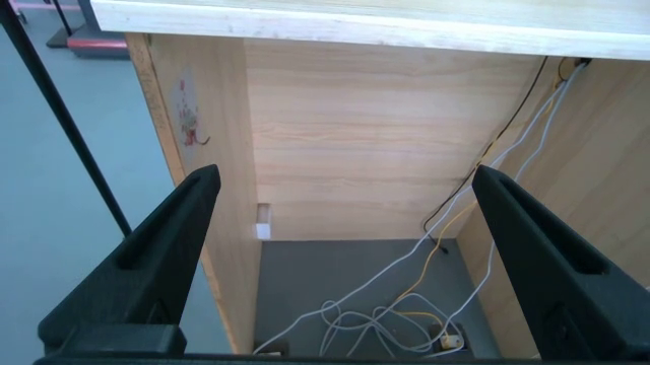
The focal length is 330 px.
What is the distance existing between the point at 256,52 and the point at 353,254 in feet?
2.495

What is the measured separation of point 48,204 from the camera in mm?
1303

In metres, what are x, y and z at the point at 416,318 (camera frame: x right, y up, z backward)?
(0.290, -0.397, -1.114)

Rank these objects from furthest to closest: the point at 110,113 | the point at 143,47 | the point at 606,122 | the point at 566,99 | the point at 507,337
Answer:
the point at 110,113 > the point at 507,337 > the point at 566,99 > the point at 606,122 > the point at 143,47

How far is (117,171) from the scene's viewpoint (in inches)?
58.13

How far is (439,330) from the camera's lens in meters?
1.101

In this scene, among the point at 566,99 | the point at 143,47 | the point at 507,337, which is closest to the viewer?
the point at 143,47

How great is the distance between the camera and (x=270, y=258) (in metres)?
1.192

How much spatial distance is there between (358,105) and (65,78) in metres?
1.771

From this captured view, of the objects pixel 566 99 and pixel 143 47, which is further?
pixel 566 99

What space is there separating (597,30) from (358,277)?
3.383 feet

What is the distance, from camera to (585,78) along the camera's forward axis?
2.561ft

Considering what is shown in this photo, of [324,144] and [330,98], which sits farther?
[324,144]

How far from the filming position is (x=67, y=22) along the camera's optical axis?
2019 millimetres

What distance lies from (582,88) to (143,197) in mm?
1488

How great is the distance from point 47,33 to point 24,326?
1.745 meters

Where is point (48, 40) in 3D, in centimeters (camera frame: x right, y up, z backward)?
(-156.4, 88.0, -193.6)

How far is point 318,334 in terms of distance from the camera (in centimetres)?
105.6

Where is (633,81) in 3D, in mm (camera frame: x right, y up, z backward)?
(603, 227, -688)

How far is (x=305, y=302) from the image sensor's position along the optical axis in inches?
43.61

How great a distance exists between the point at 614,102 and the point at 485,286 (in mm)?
657

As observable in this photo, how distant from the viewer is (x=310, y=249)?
1225 millimetres

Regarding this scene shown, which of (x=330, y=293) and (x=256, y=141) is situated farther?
(x=330, y=293)
